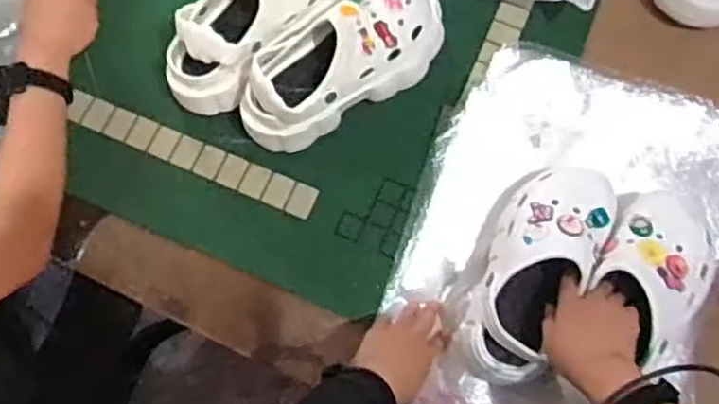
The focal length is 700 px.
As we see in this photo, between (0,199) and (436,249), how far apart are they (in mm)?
457

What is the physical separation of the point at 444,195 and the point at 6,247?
461mm

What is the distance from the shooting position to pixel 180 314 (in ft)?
2.569

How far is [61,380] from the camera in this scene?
960 mm

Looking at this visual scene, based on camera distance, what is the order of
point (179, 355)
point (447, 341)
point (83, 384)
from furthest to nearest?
1. point (179, 355)
2. point (83, 384)
3. point (447, 341)

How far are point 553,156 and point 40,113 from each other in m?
0.564

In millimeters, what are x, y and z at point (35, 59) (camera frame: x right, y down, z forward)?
(-354, -156, 769)

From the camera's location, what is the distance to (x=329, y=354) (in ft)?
2.523

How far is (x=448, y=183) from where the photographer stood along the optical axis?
2.569 feet

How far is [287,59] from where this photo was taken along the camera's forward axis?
786 mm

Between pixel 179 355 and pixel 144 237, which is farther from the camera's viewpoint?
pixel 179 355

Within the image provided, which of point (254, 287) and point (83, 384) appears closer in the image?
point (254, 287)

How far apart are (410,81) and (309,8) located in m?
0.146

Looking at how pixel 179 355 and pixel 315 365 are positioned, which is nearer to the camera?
pixel 315 365

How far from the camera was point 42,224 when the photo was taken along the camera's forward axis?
742mm

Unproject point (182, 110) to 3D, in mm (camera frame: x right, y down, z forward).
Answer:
(-214, -111, 847)

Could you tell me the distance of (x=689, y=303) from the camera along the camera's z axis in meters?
0.683

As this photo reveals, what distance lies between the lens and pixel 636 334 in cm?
63.3

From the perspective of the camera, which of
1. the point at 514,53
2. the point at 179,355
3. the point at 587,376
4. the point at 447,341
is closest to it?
the point at 587,376

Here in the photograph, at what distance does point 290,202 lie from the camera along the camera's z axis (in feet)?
2.649

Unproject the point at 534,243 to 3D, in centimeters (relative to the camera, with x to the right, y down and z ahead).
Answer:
(17.5, 4.2, 69.5)

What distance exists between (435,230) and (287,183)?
18.1 centimetres

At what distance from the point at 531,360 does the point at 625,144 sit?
0.923 feet
